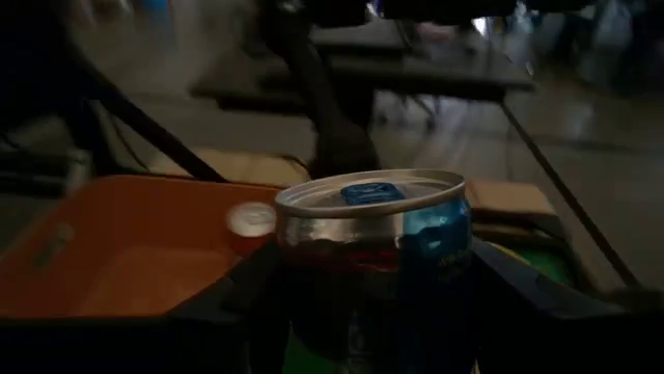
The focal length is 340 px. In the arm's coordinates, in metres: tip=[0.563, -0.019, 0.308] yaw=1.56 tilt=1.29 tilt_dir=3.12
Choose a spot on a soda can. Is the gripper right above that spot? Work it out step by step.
Soda can: pixel (376, 241)
Spot straight below the gripper: (366, 246)
Gap right in the image ≈ -0.003 m
Gap up in the image ≈ -0.025 m
Image right, in the arm's axes = (cos(yaw), sin(yaw)) = (cos(1.56), sin(1.56)) = (0.011, 1.000)
Image up, in the arm's axes = (-sin(yaw), cos(yaw)) = (-1.000, 0.011)
Move = gap right × image right + gap up × image up = -0.003 × (0.011, 1.000) + (-0.025) × (-1.000, 0.011) = (0.025, -0.003) m
Goal = tip + move = (0.563, -0.019) + (0.025, -0.003) = (0.588, -0.022) m
Distance to move = √(0.025² + (-0.003)²) = 0.025 m
Lined up (within 0.02 m)? 0.025 ≥ 0.02, so no
